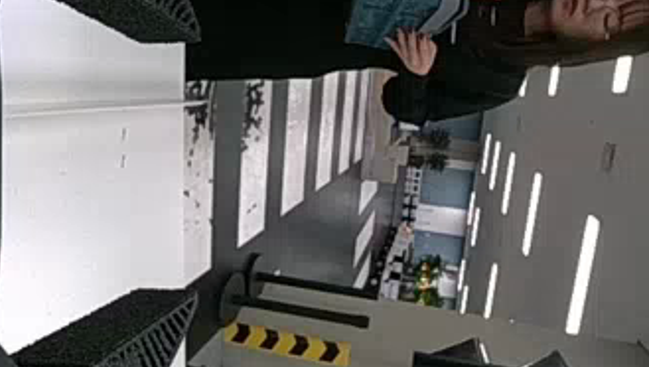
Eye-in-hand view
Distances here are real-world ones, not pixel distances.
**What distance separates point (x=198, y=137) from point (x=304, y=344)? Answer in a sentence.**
Point (x=198, y=137) and point (x=304, y=344) are 137 cm apart.

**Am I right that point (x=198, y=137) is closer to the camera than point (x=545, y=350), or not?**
yes

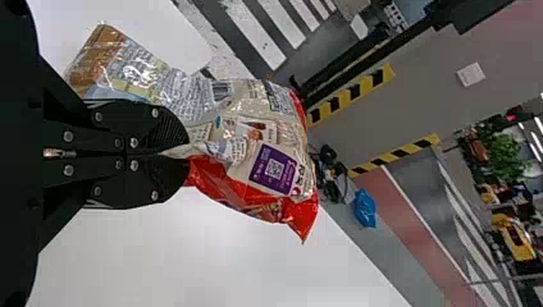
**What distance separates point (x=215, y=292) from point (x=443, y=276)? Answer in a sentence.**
Point (x=215, y=292) and point (x=443, y=276) are 392 cm apart.

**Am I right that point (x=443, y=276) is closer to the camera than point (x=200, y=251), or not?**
no

